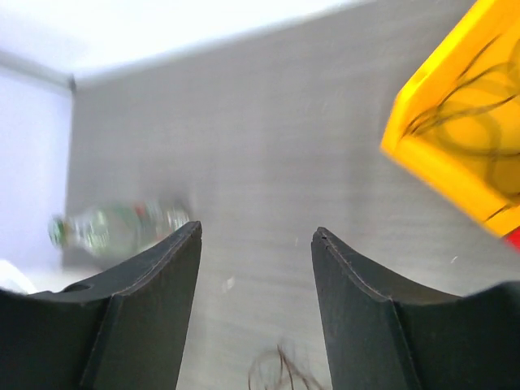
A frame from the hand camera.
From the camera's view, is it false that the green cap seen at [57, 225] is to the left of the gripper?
no
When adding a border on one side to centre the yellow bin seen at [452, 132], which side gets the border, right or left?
right
